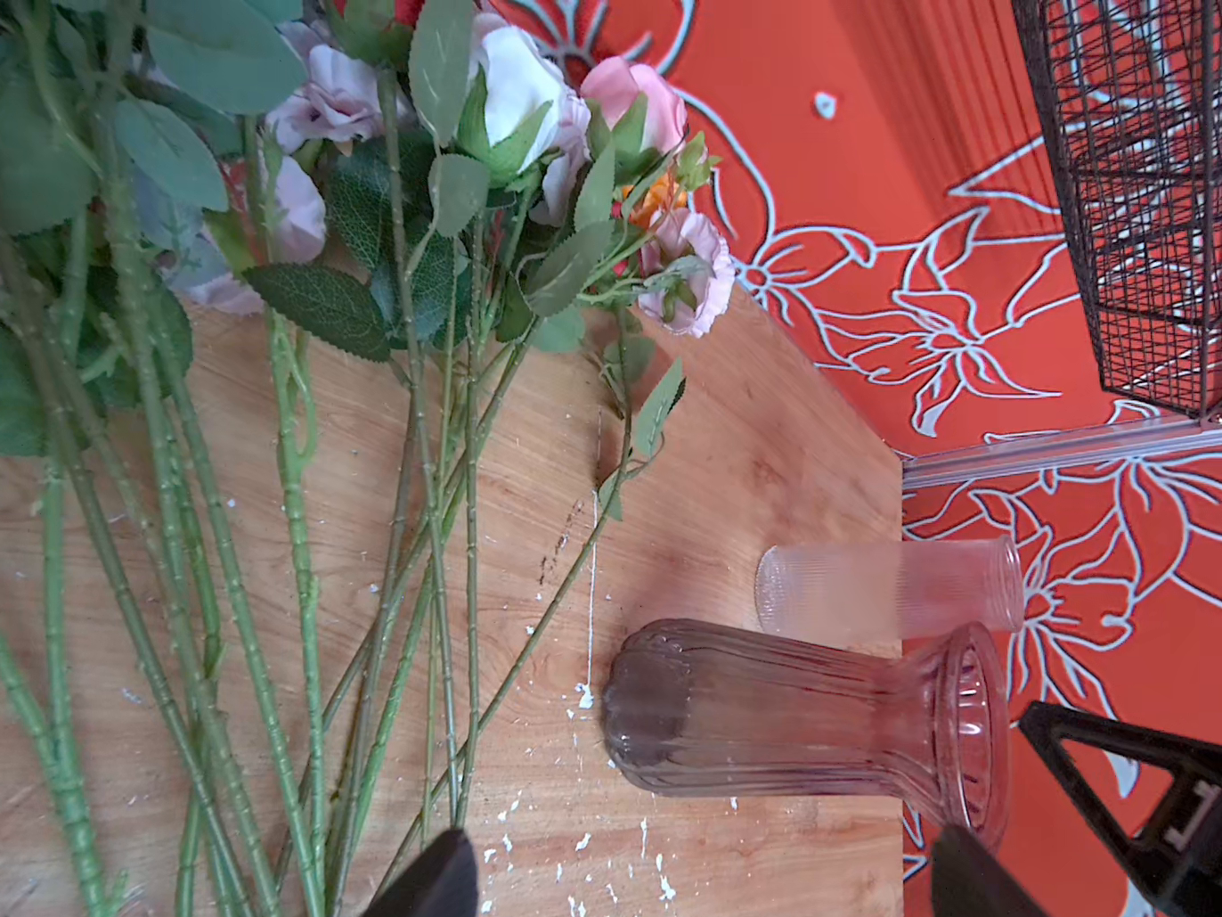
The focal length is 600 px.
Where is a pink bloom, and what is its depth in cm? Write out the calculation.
Pixel: (688, 235)
Endpoints: (643, 249), (730, 296)
Size in pixels = √((730 − 643)² + (296 − 249)²) = 99 px
True size ≈ 6.2 cm
Distance = focal length × true size ÷ size in pixels = 600 × 6.2 ÷ 99 = 37.6 cm
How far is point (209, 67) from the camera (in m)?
0.180
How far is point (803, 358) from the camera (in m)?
0.658
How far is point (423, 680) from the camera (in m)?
0.291
